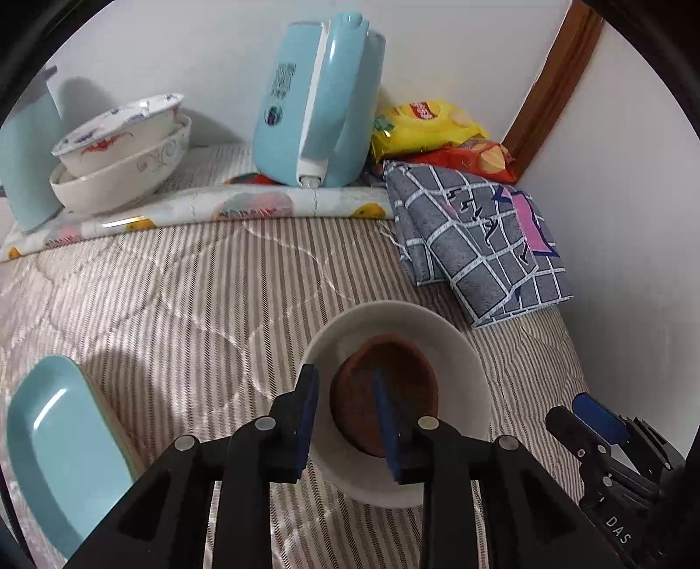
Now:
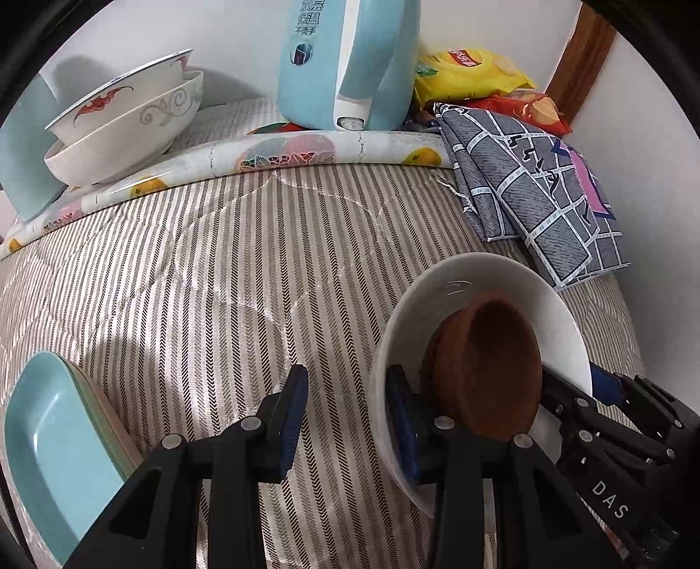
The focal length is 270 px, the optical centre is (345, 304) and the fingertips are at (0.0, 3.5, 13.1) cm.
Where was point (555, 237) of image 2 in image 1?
[475, 282]
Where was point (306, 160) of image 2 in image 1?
[270, 214]
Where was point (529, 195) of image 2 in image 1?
[453, 246]
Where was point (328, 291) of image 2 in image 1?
[278, 325]
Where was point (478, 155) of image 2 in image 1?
[414, 210]
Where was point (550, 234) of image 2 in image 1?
[470, 279]
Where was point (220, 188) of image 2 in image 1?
[199, 233]
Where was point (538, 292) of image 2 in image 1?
[441, 335]
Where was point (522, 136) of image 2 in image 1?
[462, 189]
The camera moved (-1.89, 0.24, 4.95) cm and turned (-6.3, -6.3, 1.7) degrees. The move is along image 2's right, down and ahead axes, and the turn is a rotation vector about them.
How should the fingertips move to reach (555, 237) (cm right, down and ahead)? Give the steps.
In image 1: (475, 282)
Lens distortion: too large to triangulate
Depth by eye: about 14.7 cm
Right of the camera: about 15.2 cm
Down from the camera: about -4.8 cm
Offset = (right, down, depth) - fingertips = (15.2, -4.8, 14.7) - (0.0, 3.5, 13.1) = (15.2, -8.3, 1.6) cm
Between the fingers? no
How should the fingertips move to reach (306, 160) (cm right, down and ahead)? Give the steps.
In image 1: (270, 214)
Lens distortion: too large to triangulate
Depth by eye: about 19.4 cm
Right of the camera: about -3.2 cm
Down from the camera: about -11.6 cm
Offset = (right, down, depth) - fingertips = (-3.2, -11.6, 19.4) - (0.0, 3.5, 13.1) = (-3.2, -15.1, 6.3) cm
Between the fingers? no
